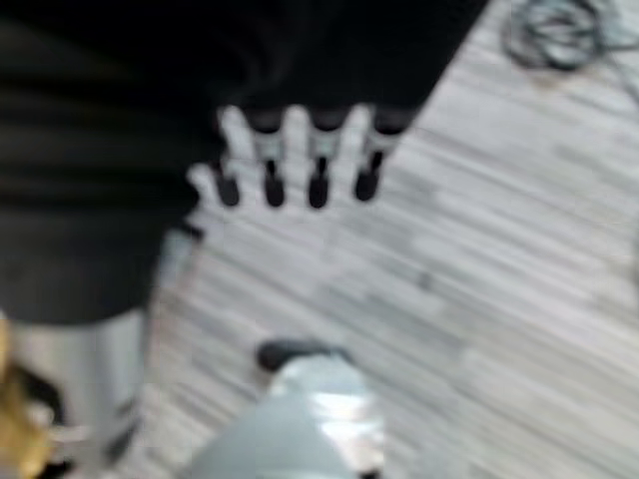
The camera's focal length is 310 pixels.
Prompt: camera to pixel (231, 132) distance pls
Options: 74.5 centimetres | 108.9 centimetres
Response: 74.5 centimetres

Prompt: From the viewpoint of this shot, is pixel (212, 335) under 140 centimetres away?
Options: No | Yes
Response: Yes

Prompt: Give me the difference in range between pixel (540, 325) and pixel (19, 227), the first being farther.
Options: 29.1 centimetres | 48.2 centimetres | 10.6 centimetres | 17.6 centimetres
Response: 48.2 centimetres

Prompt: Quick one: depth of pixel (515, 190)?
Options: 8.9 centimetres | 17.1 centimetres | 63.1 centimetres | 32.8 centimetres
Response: 63.1 centimetres

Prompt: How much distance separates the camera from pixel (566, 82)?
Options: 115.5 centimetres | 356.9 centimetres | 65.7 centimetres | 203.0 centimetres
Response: 65.7 centimetres

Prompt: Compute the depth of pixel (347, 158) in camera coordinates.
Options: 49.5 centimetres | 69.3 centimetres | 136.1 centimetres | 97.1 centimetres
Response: 69.3 centimetres

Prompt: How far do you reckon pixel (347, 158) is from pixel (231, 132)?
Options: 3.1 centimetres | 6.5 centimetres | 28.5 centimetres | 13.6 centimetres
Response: 28.5 centimetres

